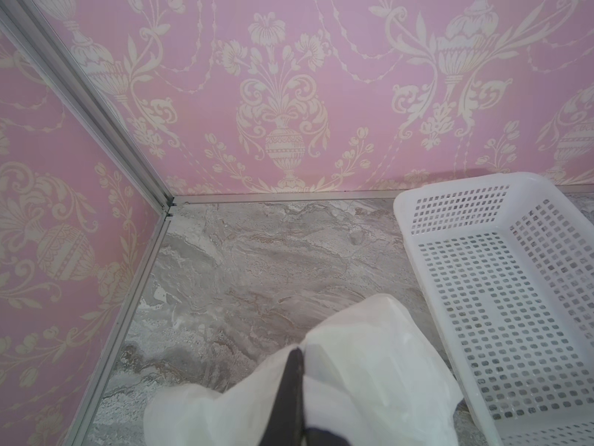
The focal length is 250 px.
- the surface at (30, 136) vs the surface at (270, 194) farther: The surface at (270, 194)
- lens-to-surface at (437, 200) distance: 0.427 metres
- d(the surface at (284, 48), the surface at (50, 198)): 0.416 metres
